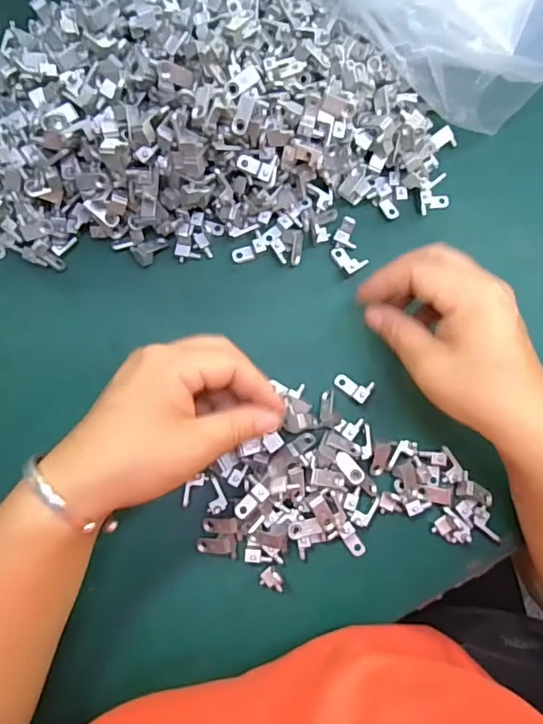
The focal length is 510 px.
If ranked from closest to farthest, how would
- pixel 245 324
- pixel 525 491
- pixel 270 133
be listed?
pixel 525 491 < pixel 270 133 < pixel 245 324

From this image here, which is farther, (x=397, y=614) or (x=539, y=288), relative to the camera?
(x=539, y=288)

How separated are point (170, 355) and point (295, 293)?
0.132 metres

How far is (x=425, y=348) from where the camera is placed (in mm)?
279

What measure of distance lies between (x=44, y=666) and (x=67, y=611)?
0.032 metres

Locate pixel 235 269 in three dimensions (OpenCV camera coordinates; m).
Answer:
(-0.025, -0.064, 0.354)

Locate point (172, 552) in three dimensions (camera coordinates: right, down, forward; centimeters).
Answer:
(-6.2, 11.8, 31.9)

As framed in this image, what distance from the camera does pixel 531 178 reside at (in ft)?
1.244

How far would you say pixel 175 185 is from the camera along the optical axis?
0.323 metres

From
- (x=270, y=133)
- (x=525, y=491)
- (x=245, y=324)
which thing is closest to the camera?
(x=525, y=491)

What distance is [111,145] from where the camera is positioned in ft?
0.986

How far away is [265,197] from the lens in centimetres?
33.6

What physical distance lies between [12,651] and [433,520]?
245 millimetres

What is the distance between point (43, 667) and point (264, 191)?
30.4 cm

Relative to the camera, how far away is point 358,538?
12.92 inches

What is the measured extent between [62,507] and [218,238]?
200 mm

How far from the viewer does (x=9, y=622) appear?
0.771 ft

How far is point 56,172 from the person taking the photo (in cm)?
31.7

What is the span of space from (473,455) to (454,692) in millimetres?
140

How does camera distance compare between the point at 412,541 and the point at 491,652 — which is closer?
the point at 412,541

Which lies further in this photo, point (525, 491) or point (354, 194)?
point (354, 194)

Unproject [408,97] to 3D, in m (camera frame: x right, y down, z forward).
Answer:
(0.096, -0.186, 0.362)

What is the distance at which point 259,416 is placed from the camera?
0.274m
